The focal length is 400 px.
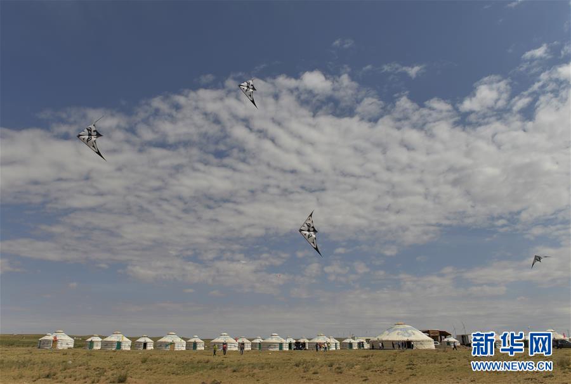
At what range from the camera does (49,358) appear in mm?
45688

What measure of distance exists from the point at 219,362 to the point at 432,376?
23642 mm

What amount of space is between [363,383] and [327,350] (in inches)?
1937

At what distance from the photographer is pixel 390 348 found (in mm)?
78000

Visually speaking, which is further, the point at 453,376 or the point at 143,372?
the point at 143,372

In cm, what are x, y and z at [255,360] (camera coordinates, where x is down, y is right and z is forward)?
(1987, -355, 4741)

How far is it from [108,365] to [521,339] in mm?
35608

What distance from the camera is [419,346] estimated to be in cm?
7519

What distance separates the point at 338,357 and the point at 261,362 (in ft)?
44.1

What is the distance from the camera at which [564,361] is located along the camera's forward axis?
3322 centimetres

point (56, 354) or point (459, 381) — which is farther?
point (56, 354)

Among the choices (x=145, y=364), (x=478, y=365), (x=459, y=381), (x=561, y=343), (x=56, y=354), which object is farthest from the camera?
(x=561, y=343)

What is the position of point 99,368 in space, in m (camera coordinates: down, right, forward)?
(15.39, -16.21, 35.00)

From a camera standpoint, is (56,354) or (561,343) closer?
(56,354)

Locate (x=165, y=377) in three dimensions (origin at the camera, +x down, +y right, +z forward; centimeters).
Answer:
(1425, -919, 3088)

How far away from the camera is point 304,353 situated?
217ft

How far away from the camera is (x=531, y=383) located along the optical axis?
24.4 meters

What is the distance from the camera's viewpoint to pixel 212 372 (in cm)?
3353

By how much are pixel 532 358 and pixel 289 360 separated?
972 inches

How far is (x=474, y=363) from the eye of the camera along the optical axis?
110 ft

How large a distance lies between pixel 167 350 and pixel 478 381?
62.4 meters

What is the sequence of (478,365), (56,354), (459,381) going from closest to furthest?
1. (459,381)
2. (478,365)
3. (56,354)

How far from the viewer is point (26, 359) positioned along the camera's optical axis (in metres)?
42.9
